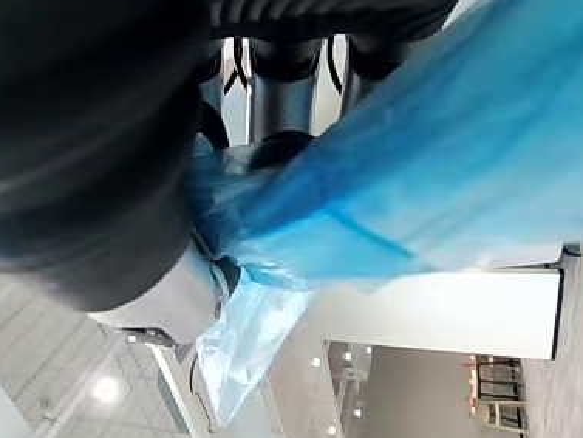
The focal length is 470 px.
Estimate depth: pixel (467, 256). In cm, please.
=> ~9.0 cm
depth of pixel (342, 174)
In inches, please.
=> ~3.5 in
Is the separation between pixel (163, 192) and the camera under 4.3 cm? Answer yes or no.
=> no
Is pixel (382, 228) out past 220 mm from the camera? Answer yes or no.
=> no
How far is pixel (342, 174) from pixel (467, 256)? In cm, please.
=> ~2.8 cm
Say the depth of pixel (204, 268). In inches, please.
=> ~4.2 in
